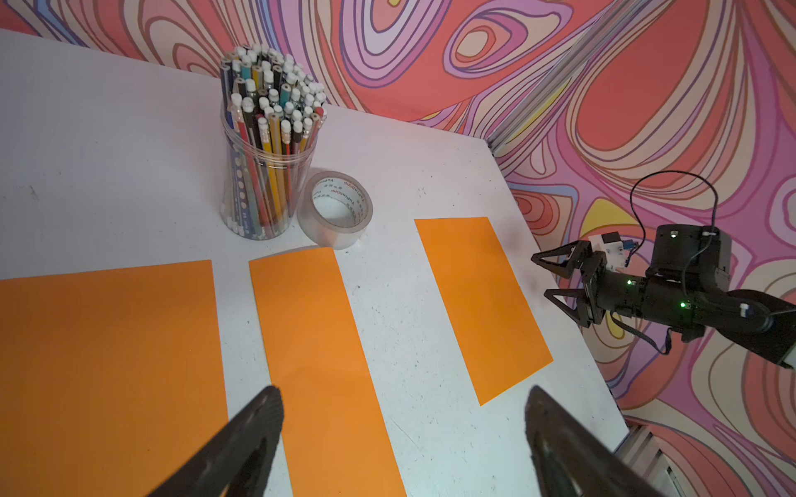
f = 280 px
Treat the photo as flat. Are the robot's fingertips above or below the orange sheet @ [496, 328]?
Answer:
Below.
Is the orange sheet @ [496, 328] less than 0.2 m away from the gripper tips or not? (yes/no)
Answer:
No.
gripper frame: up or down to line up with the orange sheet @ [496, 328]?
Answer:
Down.
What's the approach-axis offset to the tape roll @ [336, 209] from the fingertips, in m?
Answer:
0.343 m.
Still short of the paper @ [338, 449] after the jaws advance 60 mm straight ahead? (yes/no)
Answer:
Yes.
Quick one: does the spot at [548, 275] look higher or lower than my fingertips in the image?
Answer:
Higher.
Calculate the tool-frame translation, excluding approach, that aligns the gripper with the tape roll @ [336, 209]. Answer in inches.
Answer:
Left by 3.8 in; down by 2.4 in.
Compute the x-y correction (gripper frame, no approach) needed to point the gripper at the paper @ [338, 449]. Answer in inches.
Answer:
Left by 2.5 in; down by 8.9 in.
